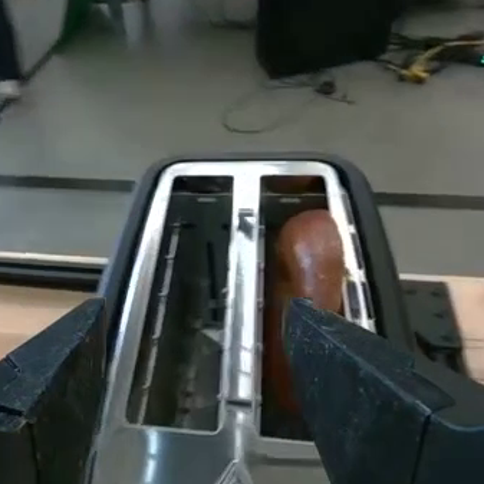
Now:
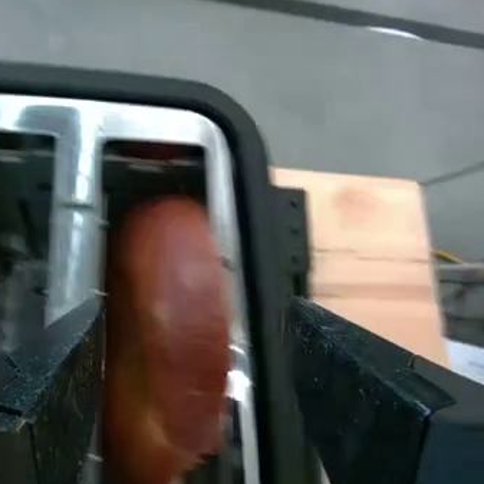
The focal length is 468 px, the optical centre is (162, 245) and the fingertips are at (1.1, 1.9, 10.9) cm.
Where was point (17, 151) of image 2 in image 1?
[211, 194]
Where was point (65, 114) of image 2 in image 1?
[240, 166]
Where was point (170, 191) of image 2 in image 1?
[306, 209]
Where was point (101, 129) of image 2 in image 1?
[261, 172]
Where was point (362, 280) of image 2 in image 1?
out of view
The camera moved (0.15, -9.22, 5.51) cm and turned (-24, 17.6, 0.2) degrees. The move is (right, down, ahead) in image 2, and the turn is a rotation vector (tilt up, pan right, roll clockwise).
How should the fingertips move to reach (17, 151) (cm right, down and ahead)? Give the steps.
Match in image 1: (211, 194)
Lens distortion: small
Corrected for the turn = (211, 194) rotated by (24, -17.6, -0.2) degrees = (59, -32)
Shift in y = -32 − 151 = -183 px
Pixels from centre = -32 − 245 = -277 px
Depth = (focal length × move down − pixels from centre × move ahead) ÷ shift = (468 × (-9.22) − (-277) × 5.51) ÷ (-183) = (-4314.96 − (-1526.27)) ÷ (-183) = -2788.69 ÷ (-183) = 15.2 cm
Right of the camera = (x − centre x) × depth ÷ focal length = (17 − 162) × 15.2 ÷ 468 = -4.7 cm
Down from the camera = (y − centre y) × depth ÷ focal length = (151 − 245) × 15.2 ÷ 468 = -3.1 cm
From the fingertips = (right, down, depth) − fingertips = (-4.7, -3.1, 15.2) − (1.1, 1.9, 10.9) = (-5.8, -5.0, 4.3) cm
Between the fingers? no
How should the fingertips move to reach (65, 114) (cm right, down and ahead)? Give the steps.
Match in image 1: (240, 166)
Lens distortion: small
Corrected for the turn = (240, 166) rotated by (24, -17.6, -0.2) degrees = (93, -66)
Shift in y = -66 − 114 = -180 px
Pixels from centre = -66 − 245 = -311 px
Depth = (focal length × move down − pixels from centre × move ahead) ÷ shift = (468 × (-9.22) − (-311) × 5.51) ÷ (-180) = (-4314.96 − (-1713.61)) ÷ (-180) = -2601.35 ÷ (-180) = 14.5 cm
Right of the camera = (x − centre x) × depth ÷ focal length = (65 − 162) × 14.5 ÷ 468 = -3.0 cm
Down from the camera = (y − centre y) × depth ÷ focal length = (114 − 245) × 14.5 ÷ 468 = -4.1 cm
From the fingertips = (right, down, depth) − fingertips = (-3.0, -4.1, 14.5) − (1.1, 1.9, 10.9) = (-4.1, -6.0, 3.6) cm
Between the fingers? no
